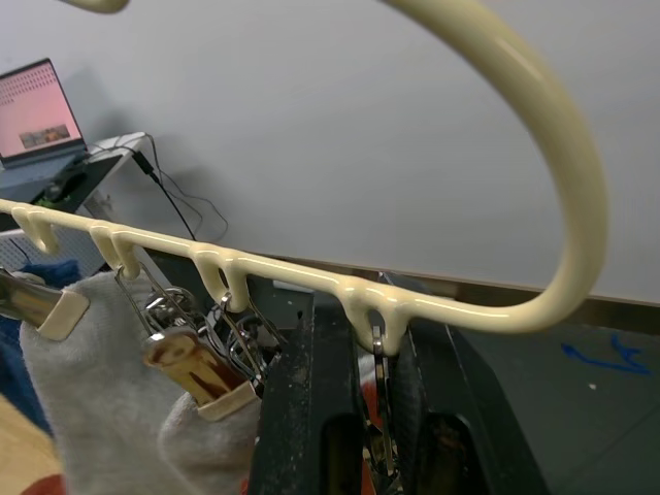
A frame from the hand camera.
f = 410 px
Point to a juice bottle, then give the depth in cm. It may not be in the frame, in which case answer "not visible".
not visible
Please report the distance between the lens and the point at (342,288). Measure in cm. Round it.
8cm
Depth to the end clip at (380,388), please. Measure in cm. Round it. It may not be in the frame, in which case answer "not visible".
8cm
